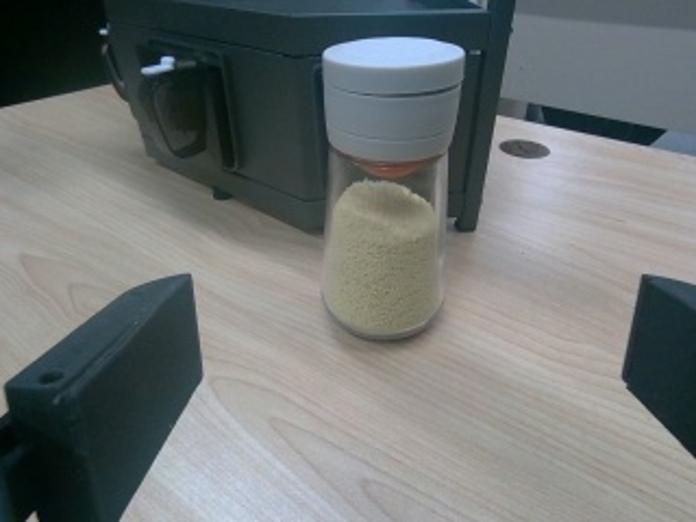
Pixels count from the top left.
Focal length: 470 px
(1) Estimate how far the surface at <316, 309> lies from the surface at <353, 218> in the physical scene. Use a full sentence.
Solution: The segment joining the surface at <353, 218> and the surface at <316, 309> has a length of 3.2 in.
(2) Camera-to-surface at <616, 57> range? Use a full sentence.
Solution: Looking through the camera, the surface at <616, 57> is about 52.7 in away.
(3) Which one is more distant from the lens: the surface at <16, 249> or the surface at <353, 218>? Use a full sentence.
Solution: Looking at the surface at <16, 249> and the surface at <353, 218>, the one further back is the surface at <16, 249>.
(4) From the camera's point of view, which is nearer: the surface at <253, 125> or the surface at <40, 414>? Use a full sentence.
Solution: In this photo, of the surface at <253, 125> and the surface at <40, 414>, the one closer to the camera is the surface at <40, 414>.
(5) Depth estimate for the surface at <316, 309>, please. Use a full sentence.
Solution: The surface at <316, 309> appears at a camera distance of 11.4 in.
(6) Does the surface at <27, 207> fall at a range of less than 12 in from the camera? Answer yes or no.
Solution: No
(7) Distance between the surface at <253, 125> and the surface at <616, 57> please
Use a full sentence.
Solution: Measured point to point, the surface at <253, 125> and the surface at <616, 57> are 55.3 in apart.
